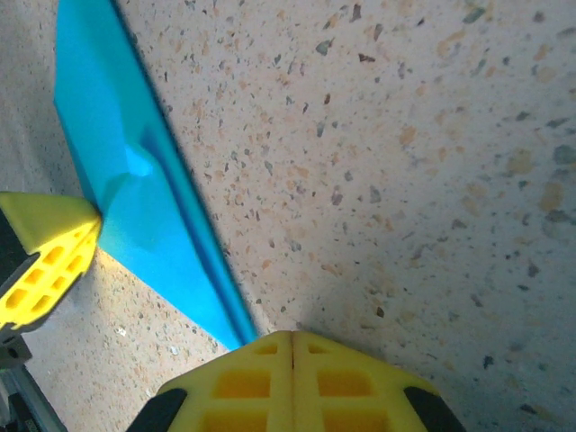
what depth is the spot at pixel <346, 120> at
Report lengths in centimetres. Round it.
8 centimetres
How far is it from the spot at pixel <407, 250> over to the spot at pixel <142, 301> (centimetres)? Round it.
13 centimetres
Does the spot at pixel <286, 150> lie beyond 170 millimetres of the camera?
Nope
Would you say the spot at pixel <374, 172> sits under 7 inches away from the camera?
Yep
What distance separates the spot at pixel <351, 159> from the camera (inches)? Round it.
3 inches
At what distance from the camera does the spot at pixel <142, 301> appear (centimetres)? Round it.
16 centimetres
